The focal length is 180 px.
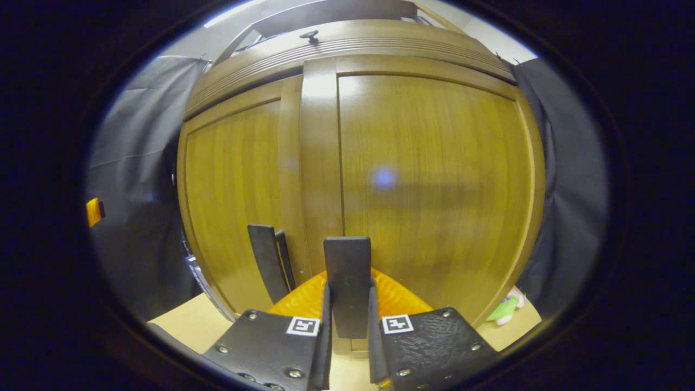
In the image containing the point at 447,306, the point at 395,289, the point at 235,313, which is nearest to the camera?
the point at 395,289

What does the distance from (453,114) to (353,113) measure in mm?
88

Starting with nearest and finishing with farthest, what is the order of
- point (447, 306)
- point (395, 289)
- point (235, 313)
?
point (395, 289) → point (447, 306) → point (235, 313)

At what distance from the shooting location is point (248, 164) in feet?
0.569

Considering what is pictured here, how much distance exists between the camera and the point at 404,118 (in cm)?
12.3

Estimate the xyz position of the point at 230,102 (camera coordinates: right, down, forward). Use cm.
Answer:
(-15.7, -14.8, 15.8)

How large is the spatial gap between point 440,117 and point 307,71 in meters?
0.130

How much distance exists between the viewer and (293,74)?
0.463 feet

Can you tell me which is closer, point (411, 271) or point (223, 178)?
point (411, 271)

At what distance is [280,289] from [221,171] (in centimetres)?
17.9

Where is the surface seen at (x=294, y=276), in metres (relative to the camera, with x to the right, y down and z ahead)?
(-0.058, 0.093, 0.165)

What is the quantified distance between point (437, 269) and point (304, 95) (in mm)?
224

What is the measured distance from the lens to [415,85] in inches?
4.50

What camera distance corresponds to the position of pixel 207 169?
0.610ft

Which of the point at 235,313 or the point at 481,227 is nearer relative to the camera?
the point at 481,227

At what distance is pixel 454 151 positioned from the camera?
12.2 cm

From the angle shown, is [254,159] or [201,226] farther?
[201,226]

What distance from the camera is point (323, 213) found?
141 millimetres

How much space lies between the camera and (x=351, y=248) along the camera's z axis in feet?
0.354

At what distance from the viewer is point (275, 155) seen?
0.164 metres

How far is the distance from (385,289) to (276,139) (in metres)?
0.181

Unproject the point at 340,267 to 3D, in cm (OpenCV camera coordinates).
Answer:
(-0.5, 5.1, 10.7)

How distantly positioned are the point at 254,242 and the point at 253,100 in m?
0.184
